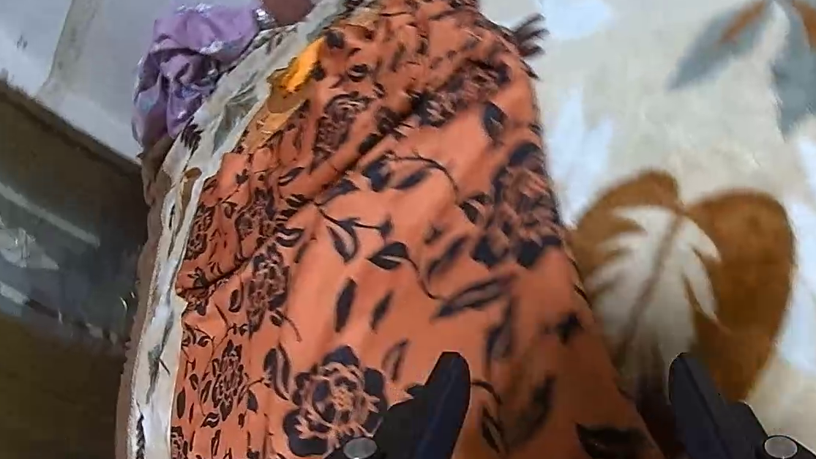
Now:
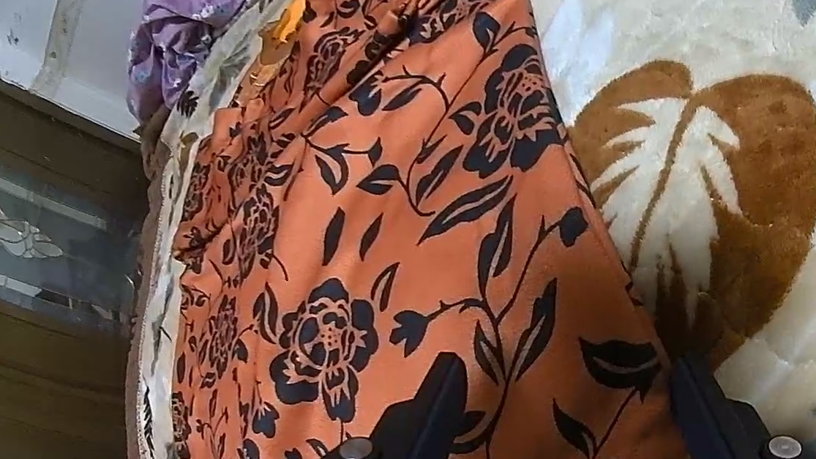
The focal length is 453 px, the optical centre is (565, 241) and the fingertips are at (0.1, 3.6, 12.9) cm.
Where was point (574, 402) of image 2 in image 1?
out of view
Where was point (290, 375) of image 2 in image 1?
[302, 431]
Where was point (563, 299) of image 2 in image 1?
[559, 388]
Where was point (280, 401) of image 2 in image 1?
[292, 453]
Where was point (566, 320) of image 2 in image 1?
[562, 405]
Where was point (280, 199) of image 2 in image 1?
[291, 260]
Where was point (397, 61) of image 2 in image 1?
[408, 141]
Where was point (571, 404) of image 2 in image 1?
out of view
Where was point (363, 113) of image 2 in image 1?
[374, 190]
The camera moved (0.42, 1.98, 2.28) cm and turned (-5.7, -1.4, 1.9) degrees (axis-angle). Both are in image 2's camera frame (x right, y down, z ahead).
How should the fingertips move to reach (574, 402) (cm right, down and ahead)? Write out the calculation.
Match in image 1: out of view, so can't triangulate
Depth by eye ≈ 13.7 cm
Right of the camera ≈ 0.3 cm
Down from the camera ≈ 5.1 cm
Offset = (right, down, depth) - fingertips = (0.3, 5.1, 13.7) - (0.1, 3.6, 12.9) = (0.2, 1.5, 0.8) cm
Would the fingertips close on that exact spot? maybe
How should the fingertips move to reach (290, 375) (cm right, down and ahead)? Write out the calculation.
Match in image 1: (302, 431)
Lens distortion: too large to triangulate
Depth by eye ≈ 19.3 cm
Right of the camera ≈ -14.1 cm
Down from the camera ≈ 6.9 cm
Offset = (right, down, depth) - fingertips = (-14.1, 6.9, 19.3) - (0.1, 3.6, 12.9) = (-14.2, 3.3, 6.4) cm
Would the fingertips close on that exact spot? no
